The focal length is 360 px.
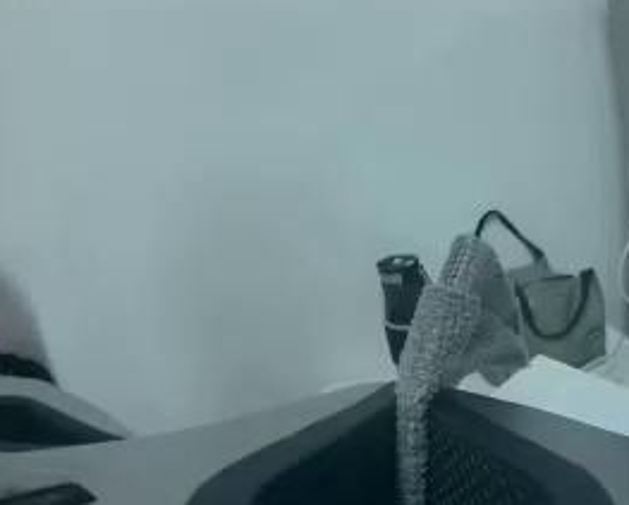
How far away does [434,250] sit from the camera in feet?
2.411

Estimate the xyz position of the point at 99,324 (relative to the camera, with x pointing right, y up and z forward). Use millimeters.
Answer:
(-480, -165, 797)

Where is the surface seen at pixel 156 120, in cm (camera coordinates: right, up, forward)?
(-32.4, 25.1, 69.8)

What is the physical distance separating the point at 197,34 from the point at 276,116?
0.775ft

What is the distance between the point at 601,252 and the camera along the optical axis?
680 mm

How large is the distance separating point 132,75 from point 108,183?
222mm

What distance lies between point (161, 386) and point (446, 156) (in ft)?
2.618

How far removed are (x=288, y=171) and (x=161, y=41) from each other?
374 mm

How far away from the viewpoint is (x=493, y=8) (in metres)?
0.595

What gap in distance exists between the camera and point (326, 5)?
0.625 meters

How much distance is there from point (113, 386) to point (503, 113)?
1062mm

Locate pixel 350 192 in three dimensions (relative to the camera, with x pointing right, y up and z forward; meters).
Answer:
(0.069, 0.119, 0.719)

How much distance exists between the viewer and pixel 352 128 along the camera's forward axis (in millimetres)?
684

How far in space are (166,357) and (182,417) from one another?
0.154 meters

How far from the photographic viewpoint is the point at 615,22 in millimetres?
469

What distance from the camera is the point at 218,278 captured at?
2.483 ft

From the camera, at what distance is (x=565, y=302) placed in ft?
1.759

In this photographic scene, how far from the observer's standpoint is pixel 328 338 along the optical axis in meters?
0.778
